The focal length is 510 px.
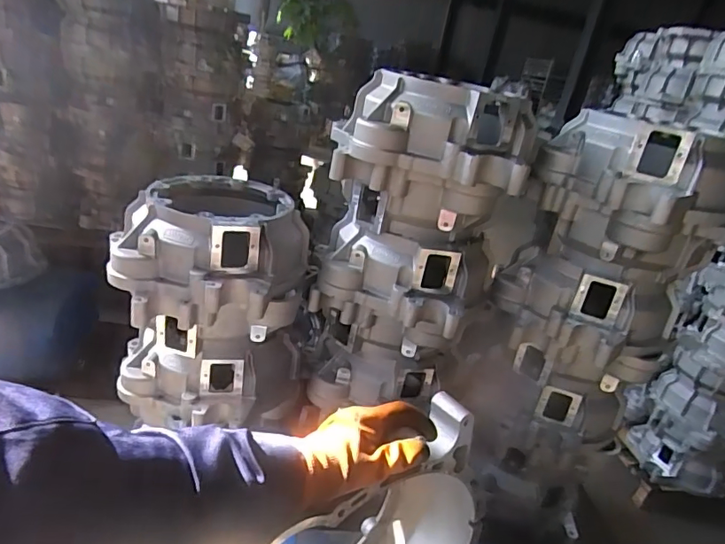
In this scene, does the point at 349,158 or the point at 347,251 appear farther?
the point at 347,251

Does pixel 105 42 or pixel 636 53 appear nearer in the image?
pixel 105 42

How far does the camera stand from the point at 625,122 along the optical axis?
2.654 ft

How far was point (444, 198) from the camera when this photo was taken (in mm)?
802

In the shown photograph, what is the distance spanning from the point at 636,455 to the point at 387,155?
5.978 feet

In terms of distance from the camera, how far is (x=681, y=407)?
1843mm

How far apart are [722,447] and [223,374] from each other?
1771 millimetres

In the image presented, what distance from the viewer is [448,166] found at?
0.76m

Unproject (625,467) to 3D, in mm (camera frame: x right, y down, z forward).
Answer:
(1012, 753, 1962)

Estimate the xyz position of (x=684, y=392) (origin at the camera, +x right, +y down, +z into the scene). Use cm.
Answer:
(115.5, 43.4, 182.6)

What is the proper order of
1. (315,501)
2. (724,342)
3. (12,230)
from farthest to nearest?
(724,342)
(12,230)
(315,501)

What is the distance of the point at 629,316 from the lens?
0.87 m

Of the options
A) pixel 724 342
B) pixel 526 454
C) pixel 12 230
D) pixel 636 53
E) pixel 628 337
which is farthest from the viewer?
pixel 636 53

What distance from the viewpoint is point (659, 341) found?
91.1cm

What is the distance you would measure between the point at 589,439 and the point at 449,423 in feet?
2.03

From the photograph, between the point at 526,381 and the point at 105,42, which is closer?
the point at 526,381

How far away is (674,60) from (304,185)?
69.12 inches

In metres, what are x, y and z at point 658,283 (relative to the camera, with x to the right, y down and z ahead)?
(0.510, 0.021, 0.875)

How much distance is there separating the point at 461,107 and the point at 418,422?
472 mm

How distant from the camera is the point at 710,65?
1679 mm

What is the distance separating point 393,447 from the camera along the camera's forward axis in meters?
0.48

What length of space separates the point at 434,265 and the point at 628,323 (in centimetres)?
35.1

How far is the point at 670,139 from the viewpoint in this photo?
0.73 metres
